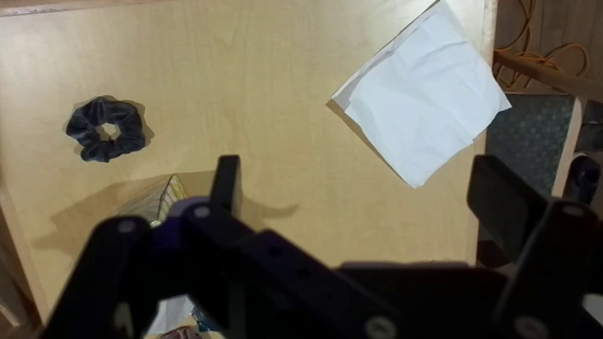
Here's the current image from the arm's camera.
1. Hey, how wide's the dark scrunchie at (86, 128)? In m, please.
0.100m
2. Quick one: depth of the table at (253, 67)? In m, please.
That's 0.593m.
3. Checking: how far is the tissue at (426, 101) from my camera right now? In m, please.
Roughly 0.622m.
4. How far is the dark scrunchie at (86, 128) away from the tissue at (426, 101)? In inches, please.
Best guess: 19.1in.
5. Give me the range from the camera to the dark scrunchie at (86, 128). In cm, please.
That's 58.8cm.
